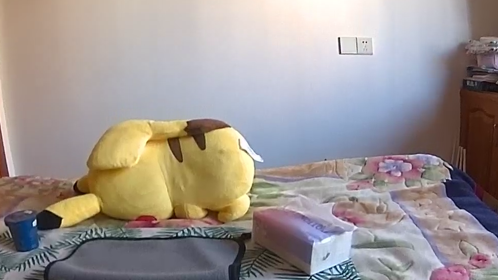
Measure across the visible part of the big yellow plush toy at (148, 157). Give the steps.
Real size ≈ 21.1 cm
Edge pixels: (147, 120), (151, 216)
Size in pixels = √((151 − 147)² + (216 − 120)²) = 96 px
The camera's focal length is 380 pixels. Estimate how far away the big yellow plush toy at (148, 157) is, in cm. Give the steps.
Depth = focal length × real size / size in pixels = 380 × 21.1 / 96 = 83.5 cm
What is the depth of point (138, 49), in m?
1.720
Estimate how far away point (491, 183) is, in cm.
131.0
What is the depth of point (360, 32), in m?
1.543
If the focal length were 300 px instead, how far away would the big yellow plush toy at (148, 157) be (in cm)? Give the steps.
Depth = focal length × real size / size in pixels = 300 × 21.1 / 96 = 65.9 cm
